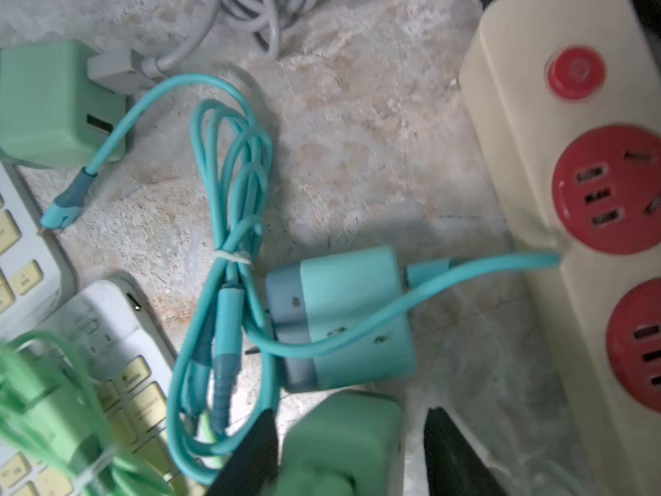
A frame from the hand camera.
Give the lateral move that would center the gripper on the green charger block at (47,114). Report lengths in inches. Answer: Left by 4.4 in
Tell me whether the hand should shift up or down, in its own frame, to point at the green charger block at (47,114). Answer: Up
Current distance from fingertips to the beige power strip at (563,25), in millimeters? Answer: 134 mm
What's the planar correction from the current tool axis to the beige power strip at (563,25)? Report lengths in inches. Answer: Right by 2.7 in; up by 3.9 in
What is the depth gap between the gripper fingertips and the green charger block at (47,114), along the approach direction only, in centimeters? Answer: 6.6 cm
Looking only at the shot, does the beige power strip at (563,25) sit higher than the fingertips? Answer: Yes
